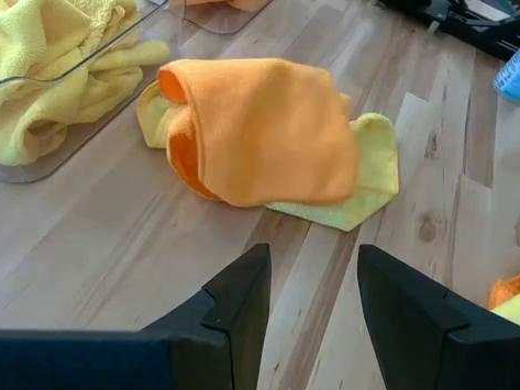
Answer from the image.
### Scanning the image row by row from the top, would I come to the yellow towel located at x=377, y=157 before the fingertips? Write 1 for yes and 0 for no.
1.

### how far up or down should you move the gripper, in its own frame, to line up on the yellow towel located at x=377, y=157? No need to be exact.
0.03 metres down.

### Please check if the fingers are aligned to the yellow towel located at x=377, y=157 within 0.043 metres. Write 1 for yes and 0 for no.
0

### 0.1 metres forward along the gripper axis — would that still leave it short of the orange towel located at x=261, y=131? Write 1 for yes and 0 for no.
1

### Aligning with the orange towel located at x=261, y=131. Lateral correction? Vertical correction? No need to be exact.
0.03 metres to the left, then 0.01 metres up.

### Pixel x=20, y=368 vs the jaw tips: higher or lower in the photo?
Lower.

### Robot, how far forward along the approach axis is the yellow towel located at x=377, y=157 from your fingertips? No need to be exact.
0.29 metres.

